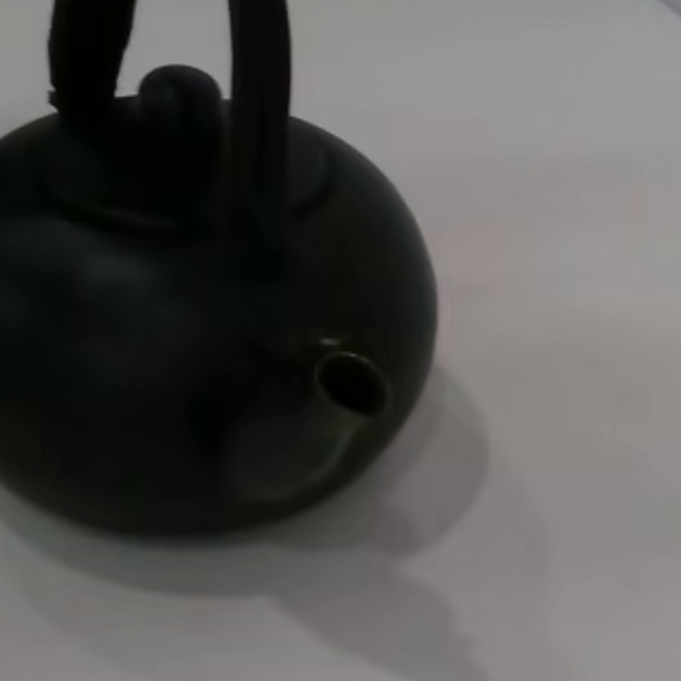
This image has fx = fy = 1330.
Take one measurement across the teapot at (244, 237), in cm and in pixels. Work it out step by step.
Real size ≈ 11.2 cm
Opposite edges: (21, 128), (435, 331)
Size in pixels = √((435 − 21)² + (331 − 128)²) = 461 px
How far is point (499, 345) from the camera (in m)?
0.421
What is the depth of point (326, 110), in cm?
55.1
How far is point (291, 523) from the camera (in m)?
0.343
